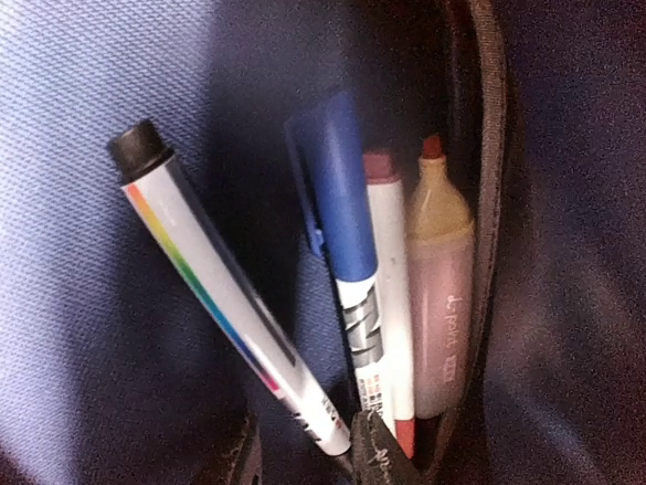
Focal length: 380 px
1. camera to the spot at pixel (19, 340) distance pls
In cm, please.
5.8 centimetres
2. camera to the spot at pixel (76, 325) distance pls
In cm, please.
6.7 centimetres
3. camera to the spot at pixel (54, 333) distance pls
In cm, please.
6.4 centimetres
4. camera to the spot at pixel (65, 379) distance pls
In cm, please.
6.6 centimetres
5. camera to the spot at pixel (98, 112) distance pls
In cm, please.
6.0 centimetres
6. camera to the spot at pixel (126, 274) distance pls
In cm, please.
7.1 centimetres
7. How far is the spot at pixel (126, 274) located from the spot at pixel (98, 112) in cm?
3.3 centimetres
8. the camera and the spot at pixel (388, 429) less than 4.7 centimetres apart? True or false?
false
